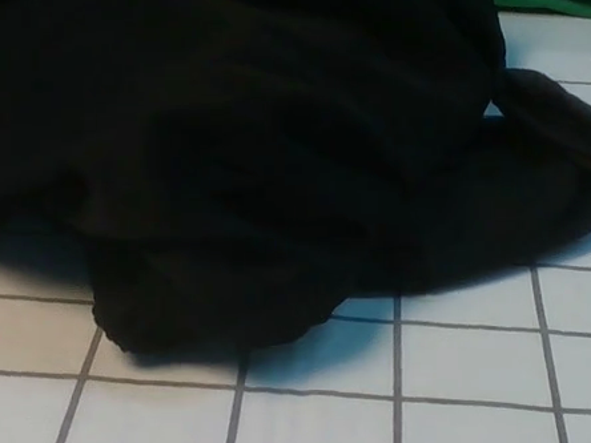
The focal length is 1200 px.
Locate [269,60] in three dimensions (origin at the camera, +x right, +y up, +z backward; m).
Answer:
(-0.008, 0.049, -0.368)

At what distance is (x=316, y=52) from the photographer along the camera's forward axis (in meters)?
0.38

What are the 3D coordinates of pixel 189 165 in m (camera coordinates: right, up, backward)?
(-0.030, 0.016, -0.343)

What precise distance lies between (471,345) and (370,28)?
0.12 meters

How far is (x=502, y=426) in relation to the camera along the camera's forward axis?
344mm

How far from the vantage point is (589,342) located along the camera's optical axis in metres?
0.38

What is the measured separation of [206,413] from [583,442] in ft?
0.36

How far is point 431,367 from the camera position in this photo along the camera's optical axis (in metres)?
0.37

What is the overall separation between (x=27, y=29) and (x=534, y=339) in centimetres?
19.4

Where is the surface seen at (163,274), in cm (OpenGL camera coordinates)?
(-3.8, -1.5, -34.4)

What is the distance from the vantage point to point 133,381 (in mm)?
358

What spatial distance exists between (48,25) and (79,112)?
5.1cm

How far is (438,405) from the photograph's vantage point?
352 millimetres

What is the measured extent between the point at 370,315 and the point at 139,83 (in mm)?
104

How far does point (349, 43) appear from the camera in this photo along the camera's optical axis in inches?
15.81

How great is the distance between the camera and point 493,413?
13.73 inches

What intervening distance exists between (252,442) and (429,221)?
0.362 feet

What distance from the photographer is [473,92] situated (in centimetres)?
44.6
